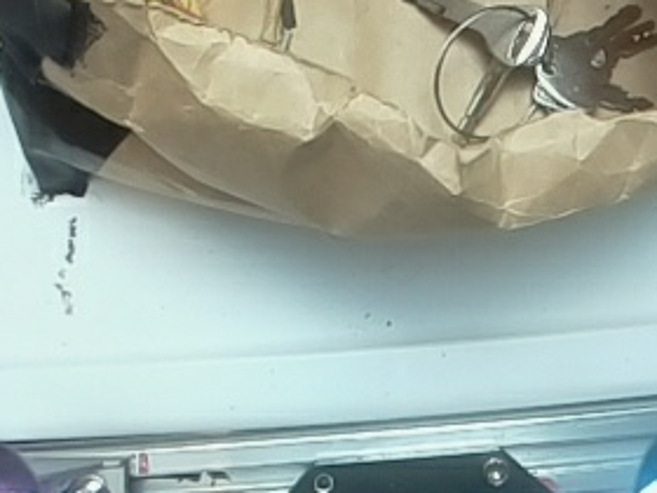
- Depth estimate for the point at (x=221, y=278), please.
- 0.329 meters
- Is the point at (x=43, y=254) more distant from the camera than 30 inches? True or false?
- false
